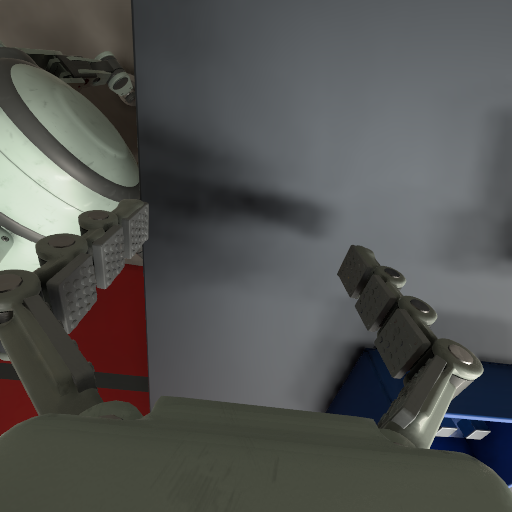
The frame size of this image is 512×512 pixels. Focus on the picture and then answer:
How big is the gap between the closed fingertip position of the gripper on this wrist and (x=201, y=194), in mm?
57

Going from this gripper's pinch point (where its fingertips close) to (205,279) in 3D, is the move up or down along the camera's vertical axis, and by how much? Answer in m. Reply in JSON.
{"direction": "down", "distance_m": 0.029}

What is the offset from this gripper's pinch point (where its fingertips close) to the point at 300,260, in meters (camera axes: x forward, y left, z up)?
(0.059, -0.039, -0.013)

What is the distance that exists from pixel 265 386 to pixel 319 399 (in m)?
0.074

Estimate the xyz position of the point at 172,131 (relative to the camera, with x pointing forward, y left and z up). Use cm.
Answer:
(15.7, 5.2, 7.7)

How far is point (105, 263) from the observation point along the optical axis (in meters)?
0.101

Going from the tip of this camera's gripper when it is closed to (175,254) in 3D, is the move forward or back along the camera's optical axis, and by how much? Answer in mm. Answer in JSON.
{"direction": "forward", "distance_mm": 54}

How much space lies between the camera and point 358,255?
14.1 cm

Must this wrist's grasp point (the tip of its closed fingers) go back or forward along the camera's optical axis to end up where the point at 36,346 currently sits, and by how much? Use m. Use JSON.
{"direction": "back", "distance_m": 0.091}

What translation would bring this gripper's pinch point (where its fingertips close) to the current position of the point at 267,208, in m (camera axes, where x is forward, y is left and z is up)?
(0.035, -0.011, 0.026)

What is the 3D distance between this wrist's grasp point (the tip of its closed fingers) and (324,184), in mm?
70

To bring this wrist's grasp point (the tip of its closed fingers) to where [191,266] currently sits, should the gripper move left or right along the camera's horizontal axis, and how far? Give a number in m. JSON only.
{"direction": "left", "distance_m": 0.050}

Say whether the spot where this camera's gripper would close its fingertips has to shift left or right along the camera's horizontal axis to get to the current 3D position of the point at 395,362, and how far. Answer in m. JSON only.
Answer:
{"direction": "right", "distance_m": 0.058}

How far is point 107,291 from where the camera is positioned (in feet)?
3.417

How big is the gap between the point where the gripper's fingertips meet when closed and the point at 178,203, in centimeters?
6.7

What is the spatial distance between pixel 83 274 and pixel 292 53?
0.149 m

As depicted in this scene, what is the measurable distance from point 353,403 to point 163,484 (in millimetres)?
289

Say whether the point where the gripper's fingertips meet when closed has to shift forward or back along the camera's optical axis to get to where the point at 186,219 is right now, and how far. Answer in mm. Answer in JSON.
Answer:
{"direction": "forward", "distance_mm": 38}

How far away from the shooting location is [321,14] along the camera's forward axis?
130 mm

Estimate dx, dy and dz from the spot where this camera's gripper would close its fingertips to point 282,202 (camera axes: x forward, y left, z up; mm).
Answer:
(32, -22, 29)
